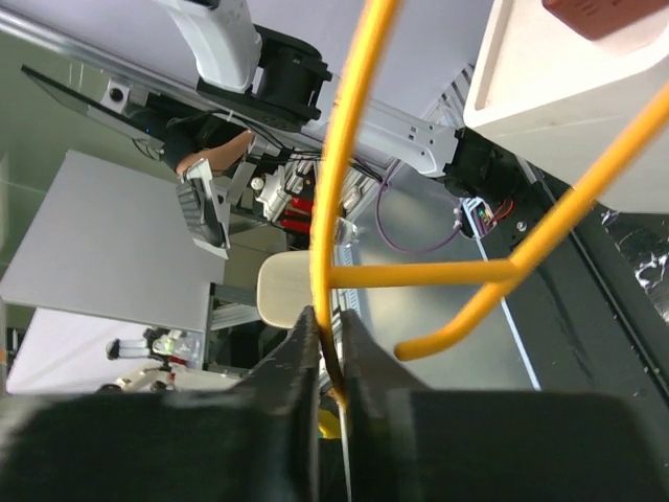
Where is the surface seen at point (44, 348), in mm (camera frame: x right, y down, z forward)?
(-1921, 609, 2641)

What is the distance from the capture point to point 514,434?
0.032 m

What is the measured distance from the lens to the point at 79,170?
229.9cm

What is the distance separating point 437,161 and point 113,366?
2947 mm

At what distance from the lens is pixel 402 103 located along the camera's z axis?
0.866 m

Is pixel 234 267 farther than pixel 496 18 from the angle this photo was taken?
Yes

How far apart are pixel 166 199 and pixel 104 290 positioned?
26.37 inches

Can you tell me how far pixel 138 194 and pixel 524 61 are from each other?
2.462 m

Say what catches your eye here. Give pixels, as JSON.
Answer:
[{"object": "hanger", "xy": [345, 157]}]

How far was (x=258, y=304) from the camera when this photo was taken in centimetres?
156.6

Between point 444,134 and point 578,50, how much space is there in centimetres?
23.7

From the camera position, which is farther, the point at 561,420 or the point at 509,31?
the point at 509,31

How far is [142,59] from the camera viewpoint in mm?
713

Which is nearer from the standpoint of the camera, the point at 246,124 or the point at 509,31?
the point at 509,31

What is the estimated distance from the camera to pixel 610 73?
241 millimetres

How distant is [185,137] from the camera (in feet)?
2.750

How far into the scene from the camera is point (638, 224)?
464 mm

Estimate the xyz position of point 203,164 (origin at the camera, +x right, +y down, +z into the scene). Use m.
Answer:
(-0.265, -0.178, 0.799)
